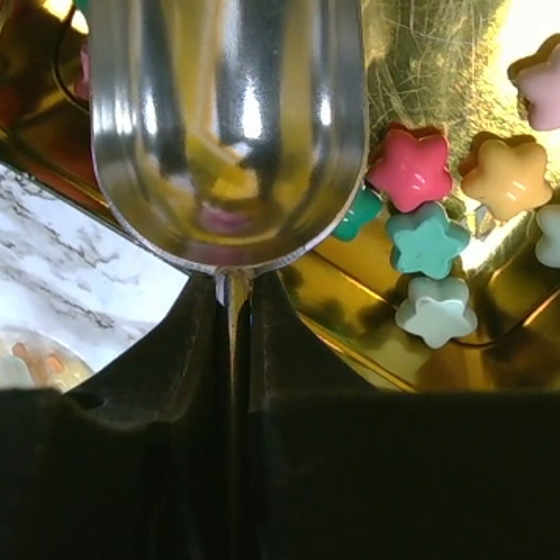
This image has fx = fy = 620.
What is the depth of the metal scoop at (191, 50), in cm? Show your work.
Actual span ≈ 5.8 cm
Edge pixels: (90, 52), (362, 47)
Span in pixels = √((362 - 90)² + (52 - 47)²) = 272 px
Distance = focal length · actual span / span in pixels = 620 · 5.8 / 272 = 13.2 cm
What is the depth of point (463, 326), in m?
0.188
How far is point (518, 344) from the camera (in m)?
0.189
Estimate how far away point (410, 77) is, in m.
0.172
